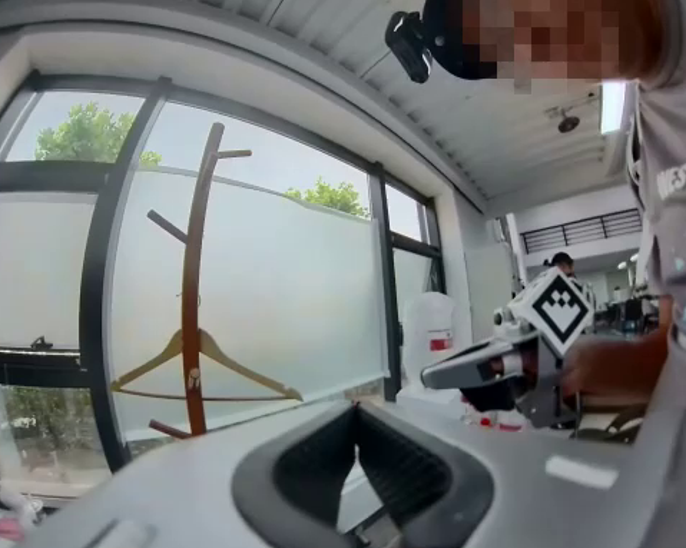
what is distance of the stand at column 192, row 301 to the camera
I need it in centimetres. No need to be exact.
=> 37 centimetres
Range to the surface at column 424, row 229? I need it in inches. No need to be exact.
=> 92 inches
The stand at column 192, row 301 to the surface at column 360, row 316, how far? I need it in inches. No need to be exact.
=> 48 inches
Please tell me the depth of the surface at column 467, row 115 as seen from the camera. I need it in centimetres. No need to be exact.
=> 154 centimetres
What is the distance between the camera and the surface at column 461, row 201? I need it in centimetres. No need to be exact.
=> 237 centimetres
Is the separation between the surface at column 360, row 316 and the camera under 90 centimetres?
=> no
